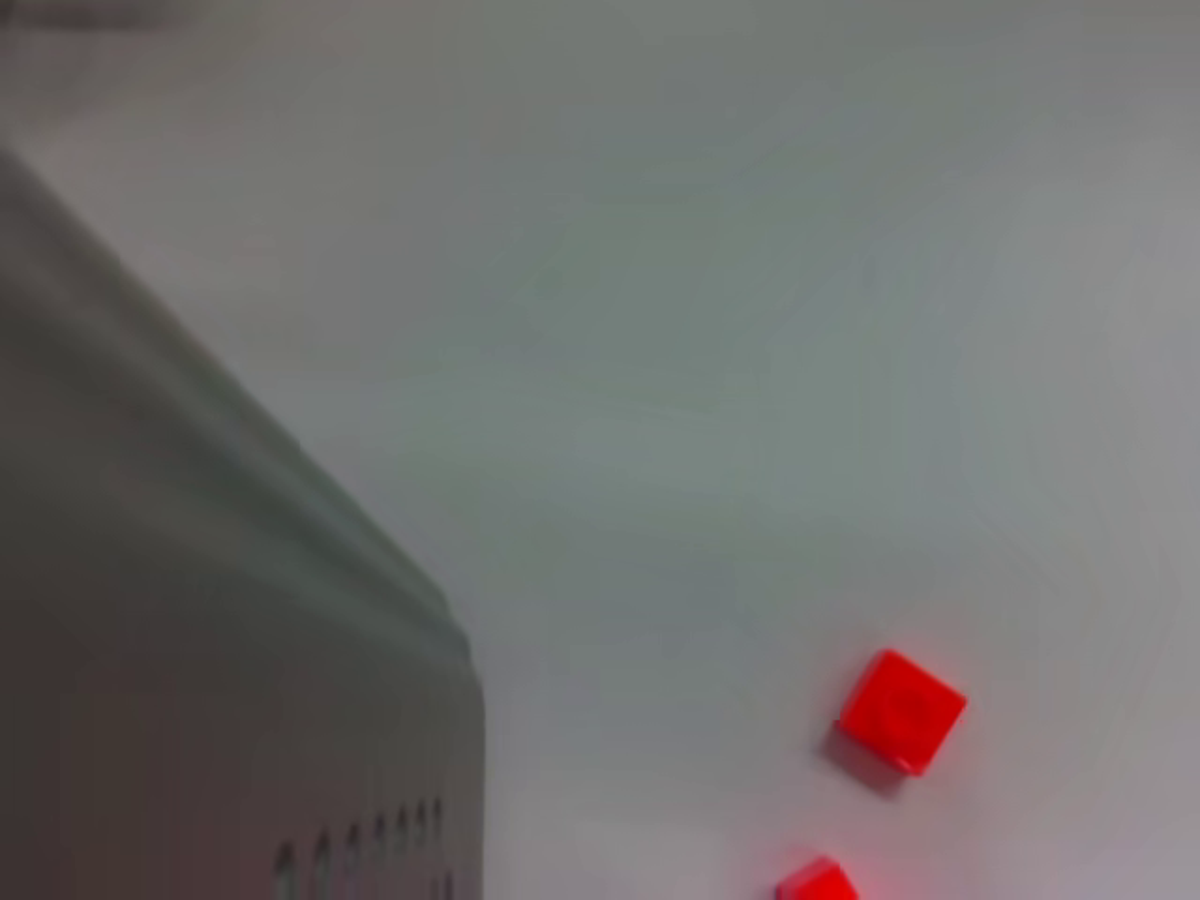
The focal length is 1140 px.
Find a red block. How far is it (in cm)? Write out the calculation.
Pixel: (902, 711)
Edge pixels: (875, 751), (925, 674)
Size in the image = sqrt((925 - 875)^2 + (751 - 674)^2) = 92 px
True size ≈ 1.6 cm
Depth = focal length * true size / size in the image = 1140 * 1.6 / 92 = 19.8 cm
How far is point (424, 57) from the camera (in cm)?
24.0
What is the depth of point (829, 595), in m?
0.21
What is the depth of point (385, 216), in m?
0.23
